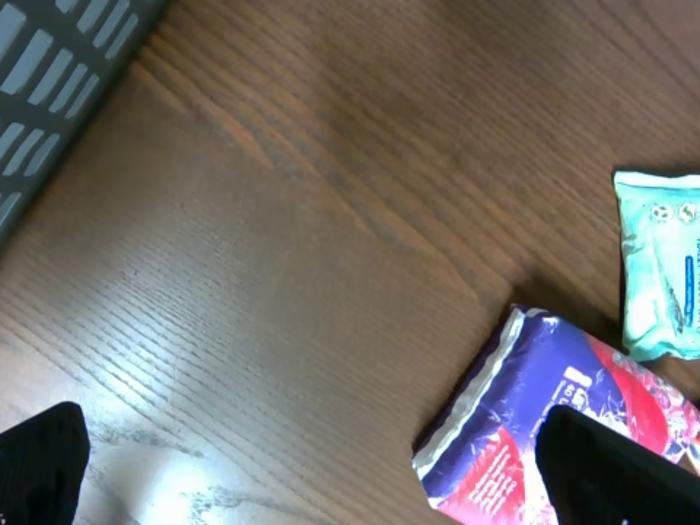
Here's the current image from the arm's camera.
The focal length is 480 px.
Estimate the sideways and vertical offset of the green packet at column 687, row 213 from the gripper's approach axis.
right 0.244m; down 0.032m
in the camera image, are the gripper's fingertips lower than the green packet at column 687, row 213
yes
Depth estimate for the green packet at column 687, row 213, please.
0.302m
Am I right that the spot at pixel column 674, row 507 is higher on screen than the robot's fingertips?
no
